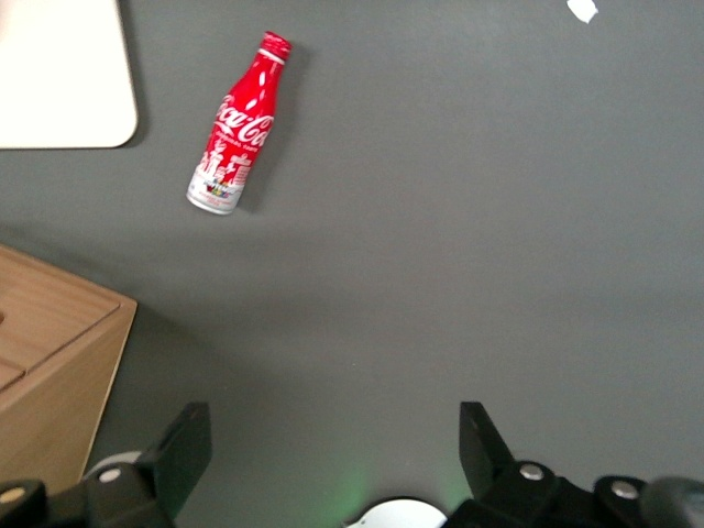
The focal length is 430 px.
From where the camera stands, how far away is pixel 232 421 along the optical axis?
1.947ft

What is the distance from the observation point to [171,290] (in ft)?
1.737

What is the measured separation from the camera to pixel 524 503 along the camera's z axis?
0.084 metres

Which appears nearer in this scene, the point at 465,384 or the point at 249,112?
the point at 249,112

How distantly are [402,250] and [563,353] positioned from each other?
256mm

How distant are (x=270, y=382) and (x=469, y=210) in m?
0.341

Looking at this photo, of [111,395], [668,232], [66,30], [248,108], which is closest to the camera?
[248,108]

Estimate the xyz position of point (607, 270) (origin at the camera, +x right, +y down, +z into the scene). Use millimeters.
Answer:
(304, 7, 510)

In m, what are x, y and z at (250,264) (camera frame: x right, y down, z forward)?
(-0.130, 0.000, 0.515)

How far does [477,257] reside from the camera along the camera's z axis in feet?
1.664

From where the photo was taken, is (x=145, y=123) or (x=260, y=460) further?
(x=260, y=460)

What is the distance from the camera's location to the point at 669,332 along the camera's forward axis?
0.536 m

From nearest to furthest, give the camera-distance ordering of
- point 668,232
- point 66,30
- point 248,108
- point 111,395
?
point 248,108 → point 66,30 → point 668,232 → point 111,395

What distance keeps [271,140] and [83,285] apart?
0.973ft

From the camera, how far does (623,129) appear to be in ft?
1.501

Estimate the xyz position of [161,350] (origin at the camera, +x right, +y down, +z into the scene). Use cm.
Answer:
(-25.9, 11.4, 55.8)

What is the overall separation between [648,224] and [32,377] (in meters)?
0.659

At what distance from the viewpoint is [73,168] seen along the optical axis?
48.3 centimetres

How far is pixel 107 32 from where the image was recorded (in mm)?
433

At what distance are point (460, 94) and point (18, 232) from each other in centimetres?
54.4

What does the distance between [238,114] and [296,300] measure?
0.229 metres

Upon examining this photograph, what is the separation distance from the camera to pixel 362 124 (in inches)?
18.12
